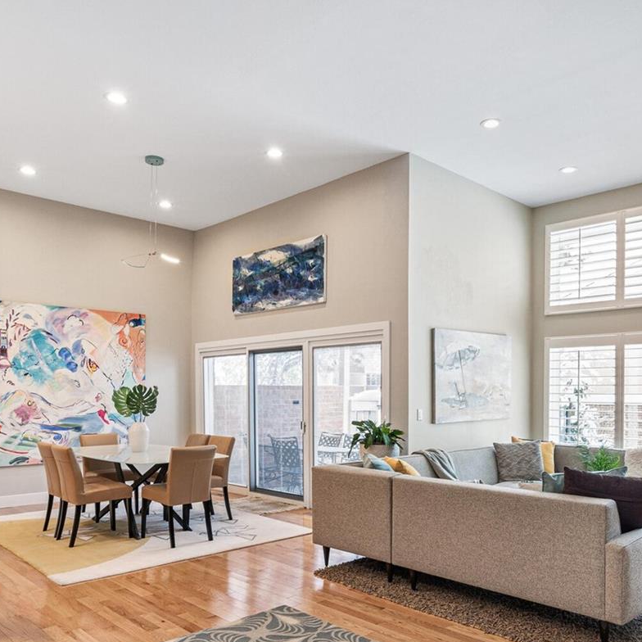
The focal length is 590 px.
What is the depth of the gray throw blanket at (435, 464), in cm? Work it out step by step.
Edges: (425, 448), (455, 480)
Physical size ≈ 39.4 cm
Size in the image = √((455 − 425)² + (480 − 448)²) = 44 px
Depth = focal length × physical size / size in the image = 590 × 39.4 / 44 = 528.3 cm
